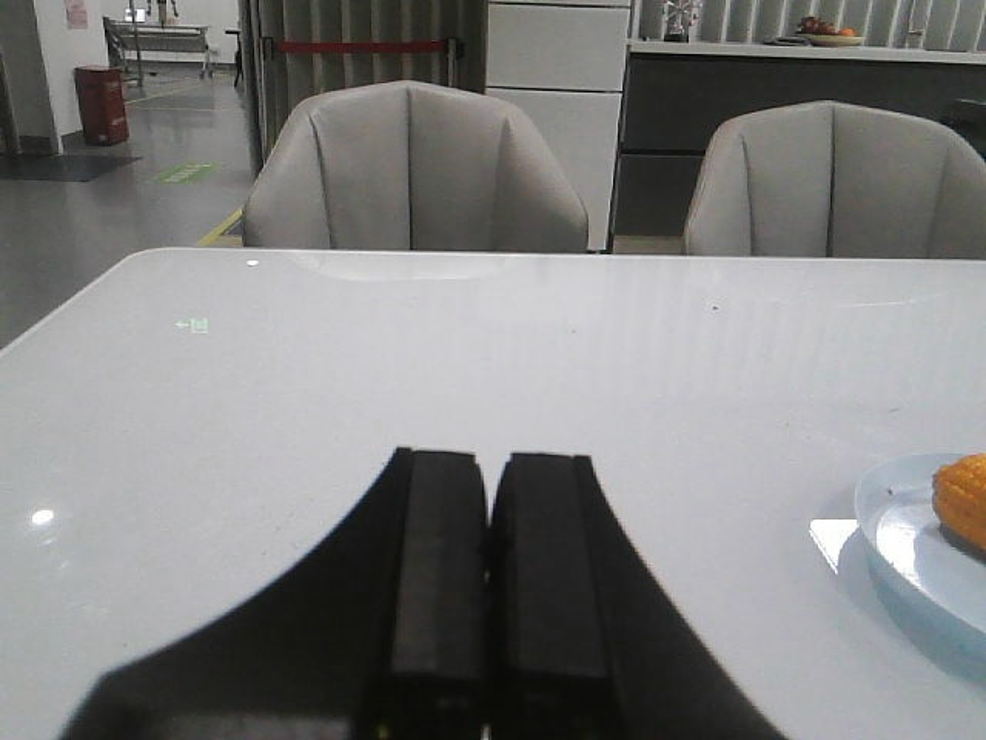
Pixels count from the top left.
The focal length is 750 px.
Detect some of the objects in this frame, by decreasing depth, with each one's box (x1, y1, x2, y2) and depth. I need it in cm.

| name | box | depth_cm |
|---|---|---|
| beige armchair | [243, 82, 587, 253] | 116.8 |
| beige armchair | [684, 102, 986, 259] | 111.6 |
| white desk | [0, 250, 986, 740] | 49.3 |
| fruit plate | [855, 453, 986, 640] | 43.6 |

